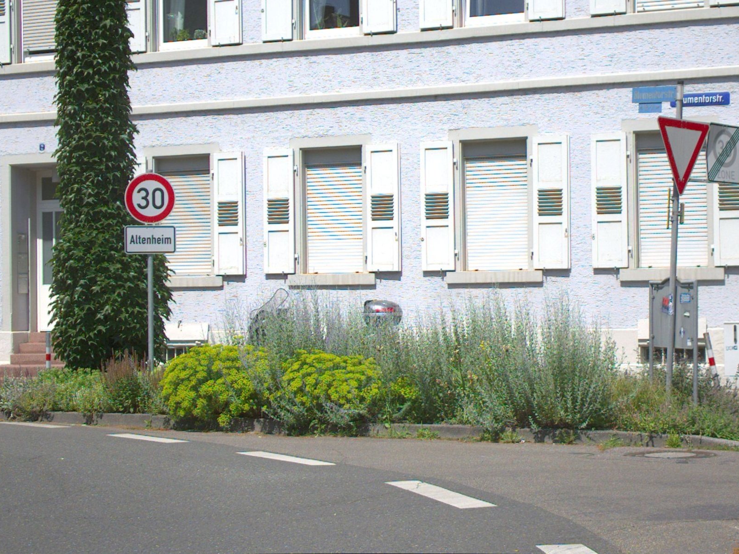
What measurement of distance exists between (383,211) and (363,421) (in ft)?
26.5

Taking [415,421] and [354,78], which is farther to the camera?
[354,78]

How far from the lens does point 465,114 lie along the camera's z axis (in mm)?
22994

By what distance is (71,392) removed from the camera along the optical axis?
18765 millimetres

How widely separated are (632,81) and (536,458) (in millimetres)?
9660

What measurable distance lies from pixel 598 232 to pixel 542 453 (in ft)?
27.5

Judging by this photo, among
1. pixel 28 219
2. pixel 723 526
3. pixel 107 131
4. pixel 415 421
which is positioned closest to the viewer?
pixel 723 526

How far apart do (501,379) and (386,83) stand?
889cm

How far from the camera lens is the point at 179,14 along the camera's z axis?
997 inches

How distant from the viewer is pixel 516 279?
22.6 m

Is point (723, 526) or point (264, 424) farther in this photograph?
point (264, 424)

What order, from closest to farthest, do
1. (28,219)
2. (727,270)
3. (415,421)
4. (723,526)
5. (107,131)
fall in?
(723,526) → (415,421) → (107,131) → (727,270) → (28,219)

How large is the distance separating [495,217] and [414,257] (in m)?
1.35

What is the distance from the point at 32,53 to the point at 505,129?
328 inches

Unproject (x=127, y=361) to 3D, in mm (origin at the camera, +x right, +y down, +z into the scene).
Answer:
(-2959, 1030, 19335)

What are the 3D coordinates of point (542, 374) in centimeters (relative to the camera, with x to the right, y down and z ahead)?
(161, 90, 1483)

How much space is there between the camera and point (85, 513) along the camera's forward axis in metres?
10.0

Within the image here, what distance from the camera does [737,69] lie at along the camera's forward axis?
843 inches

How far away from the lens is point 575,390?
583 inches

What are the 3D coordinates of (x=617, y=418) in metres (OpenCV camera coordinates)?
(2.32, 1.31, 14.83)

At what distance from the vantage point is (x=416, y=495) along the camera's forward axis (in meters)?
10.8

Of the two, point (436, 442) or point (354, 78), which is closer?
point (436, 442)

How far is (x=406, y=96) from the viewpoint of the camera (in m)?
23.3
